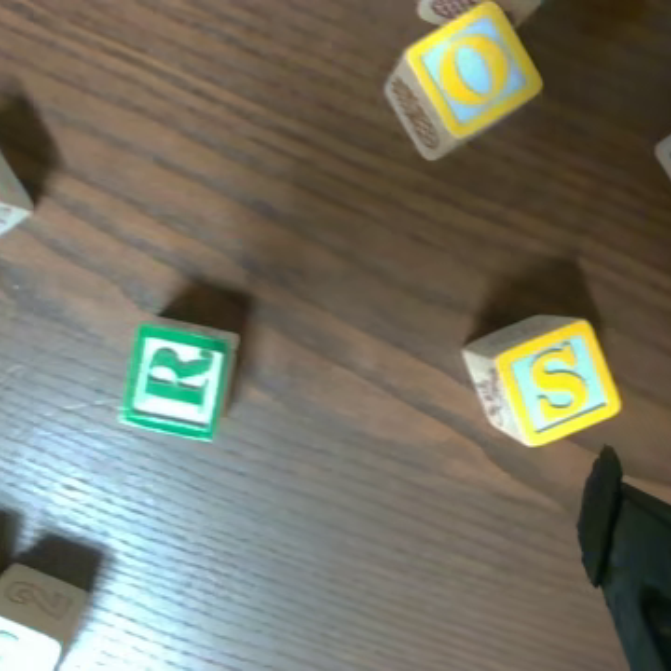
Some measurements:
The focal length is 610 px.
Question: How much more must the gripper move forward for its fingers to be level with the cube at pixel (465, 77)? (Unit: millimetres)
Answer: 111

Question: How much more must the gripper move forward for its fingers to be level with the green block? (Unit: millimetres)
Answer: 84

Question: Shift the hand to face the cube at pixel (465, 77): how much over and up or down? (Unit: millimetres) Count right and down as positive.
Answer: 55, -66

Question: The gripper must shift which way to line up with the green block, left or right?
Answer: left

